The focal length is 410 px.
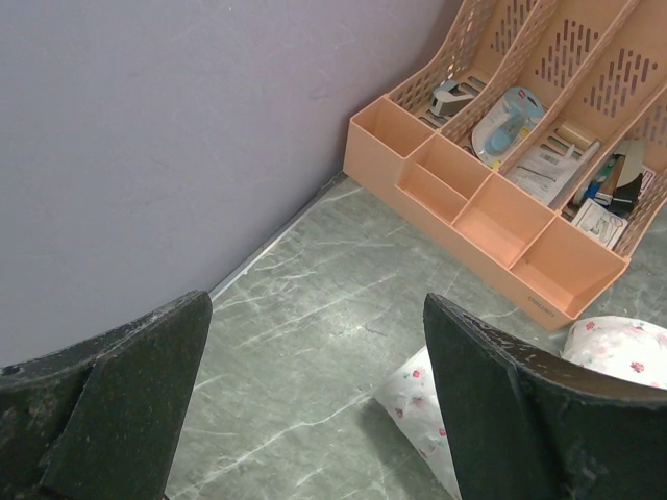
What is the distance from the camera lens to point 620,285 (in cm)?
49.5

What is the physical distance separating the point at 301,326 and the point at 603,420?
0.385 metres

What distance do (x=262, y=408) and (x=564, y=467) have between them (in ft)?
1.173

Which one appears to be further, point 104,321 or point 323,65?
point 323,65

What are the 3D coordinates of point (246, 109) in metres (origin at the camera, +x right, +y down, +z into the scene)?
(-0.070, -0.117, 0.332)

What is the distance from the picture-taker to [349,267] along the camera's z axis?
47.6 centimetres

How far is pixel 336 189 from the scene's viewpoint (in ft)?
1.741

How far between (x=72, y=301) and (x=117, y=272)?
38 millimetres

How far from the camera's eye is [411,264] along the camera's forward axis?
0.485m

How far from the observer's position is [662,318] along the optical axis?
47.8 cm

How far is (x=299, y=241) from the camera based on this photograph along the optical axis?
0.487 m

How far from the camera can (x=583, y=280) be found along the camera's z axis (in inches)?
17.70

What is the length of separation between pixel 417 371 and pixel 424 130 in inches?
11.25

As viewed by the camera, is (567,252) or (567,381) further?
(567,252)

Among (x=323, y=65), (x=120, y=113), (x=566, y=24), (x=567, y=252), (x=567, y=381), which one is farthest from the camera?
(x=566, y=24)

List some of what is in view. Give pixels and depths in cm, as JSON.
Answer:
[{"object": "white roll", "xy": [417, 407], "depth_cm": 32.6}]

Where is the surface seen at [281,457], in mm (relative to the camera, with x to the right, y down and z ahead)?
(-46, 189, 373)

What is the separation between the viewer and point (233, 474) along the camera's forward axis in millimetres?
362
